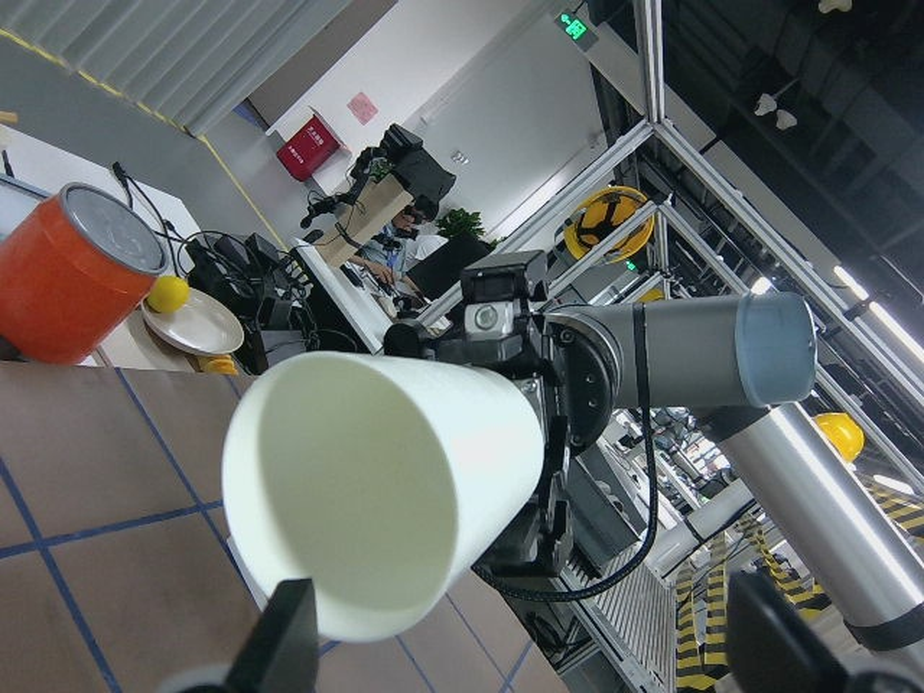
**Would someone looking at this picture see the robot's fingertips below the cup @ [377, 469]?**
Yes.

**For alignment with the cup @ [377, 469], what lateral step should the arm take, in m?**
0.037 m to the left, approximately.

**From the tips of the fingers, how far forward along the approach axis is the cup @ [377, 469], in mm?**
Approx. 26 mm.

